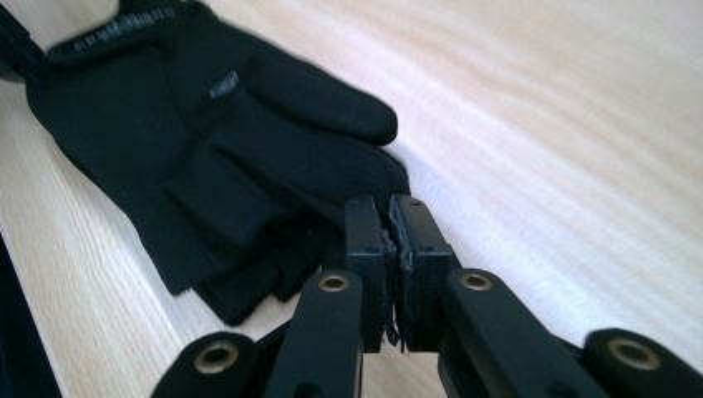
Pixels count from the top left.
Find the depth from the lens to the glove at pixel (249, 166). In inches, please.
5.7 in

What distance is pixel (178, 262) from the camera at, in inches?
5.0 in

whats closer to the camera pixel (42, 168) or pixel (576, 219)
Pixel (576, 219)

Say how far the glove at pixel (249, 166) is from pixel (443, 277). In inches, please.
3.8 in

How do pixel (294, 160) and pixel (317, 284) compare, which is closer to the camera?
Pixel (317, 284)

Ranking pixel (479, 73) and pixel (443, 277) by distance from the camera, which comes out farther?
Pixel (479, 73)

